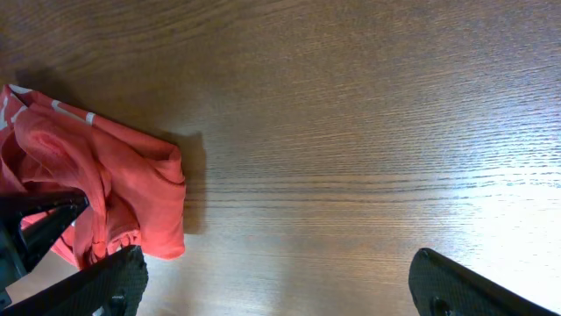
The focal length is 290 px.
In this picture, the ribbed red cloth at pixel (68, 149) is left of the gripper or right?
Left.
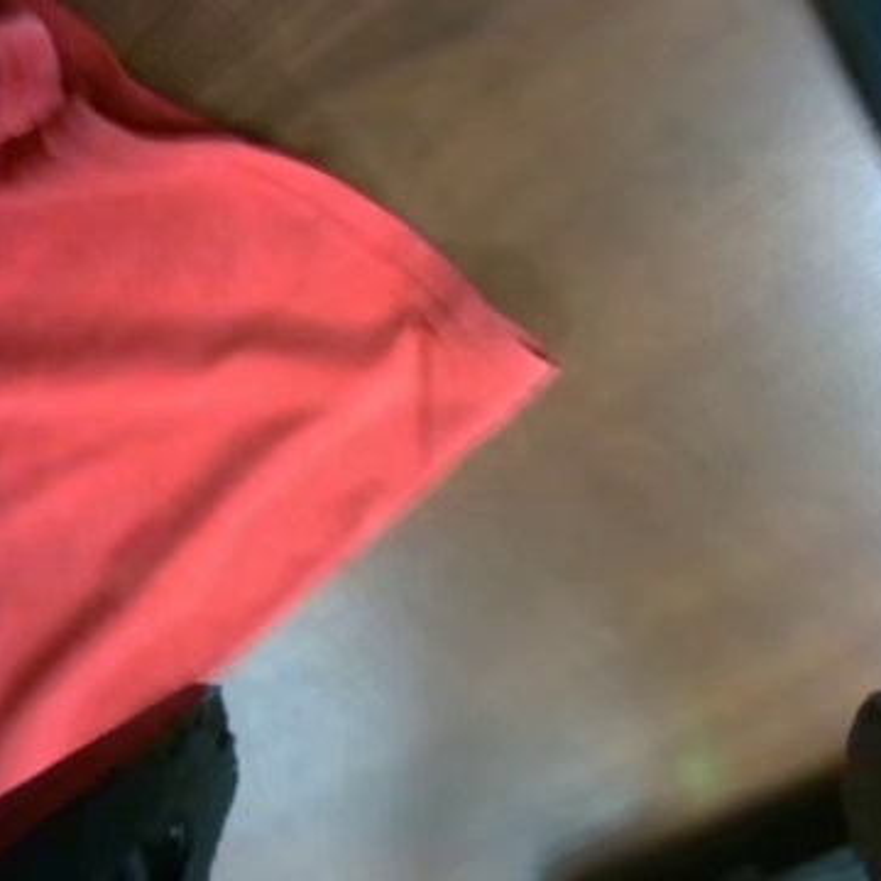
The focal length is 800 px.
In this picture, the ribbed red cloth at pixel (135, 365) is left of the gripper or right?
Left.
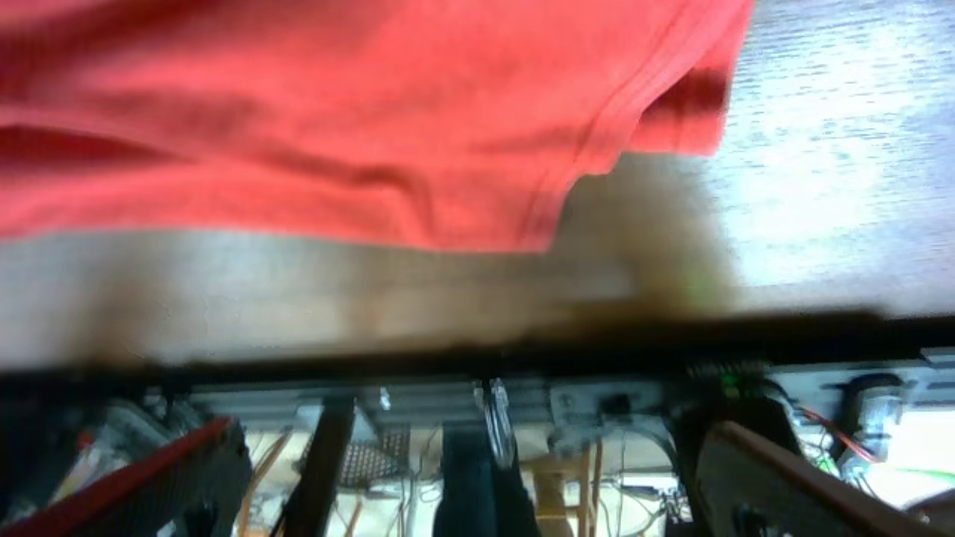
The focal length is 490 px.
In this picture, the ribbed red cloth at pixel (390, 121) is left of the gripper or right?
Left.
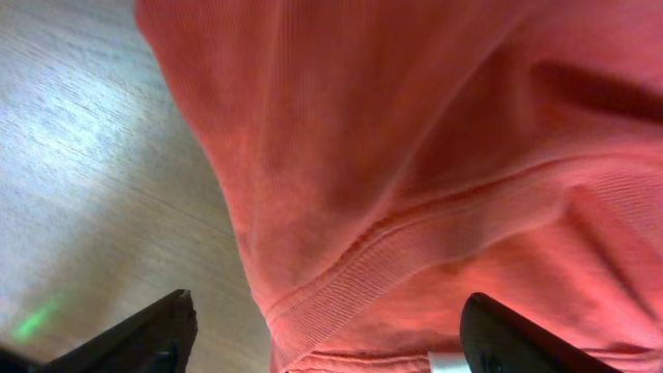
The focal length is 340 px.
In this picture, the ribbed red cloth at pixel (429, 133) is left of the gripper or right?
Right.
